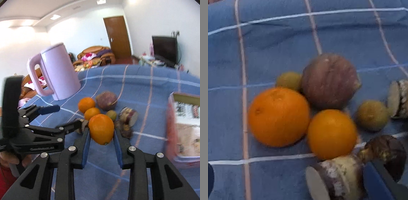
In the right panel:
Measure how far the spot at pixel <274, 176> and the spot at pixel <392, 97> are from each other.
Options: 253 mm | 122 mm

122 mm

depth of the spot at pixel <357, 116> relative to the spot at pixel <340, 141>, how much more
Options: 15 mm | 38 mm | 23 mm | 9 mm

38 mm

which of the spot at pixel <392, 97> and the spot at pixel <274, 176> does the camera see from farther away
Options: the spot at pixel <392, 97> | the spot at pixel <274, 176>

the spot at pixel <392, 97>

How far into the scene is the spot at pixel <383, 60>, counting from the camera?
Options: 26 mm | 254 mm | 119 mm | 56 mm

254 mm

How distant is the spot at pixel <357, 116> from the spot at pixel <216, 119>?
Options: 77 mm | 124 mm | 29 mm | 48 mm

124 mm

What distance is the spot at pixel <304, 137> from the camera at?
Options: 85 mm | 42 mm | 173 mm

173 mm

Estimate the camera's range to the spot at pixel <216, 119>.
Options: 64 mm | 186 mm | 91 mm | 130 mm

186 mm

